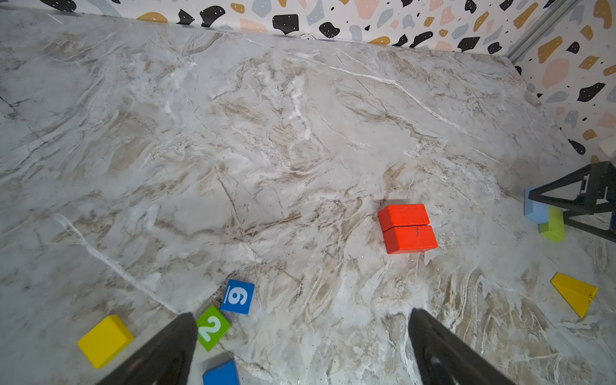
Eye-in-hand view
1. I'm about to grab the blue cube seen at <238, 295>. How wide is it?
0.029m.
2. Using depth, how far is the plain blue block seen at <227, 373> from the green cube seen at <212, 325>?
0.044m.
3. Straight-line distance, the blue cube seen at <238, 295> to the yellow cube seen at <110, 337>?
0.120m.
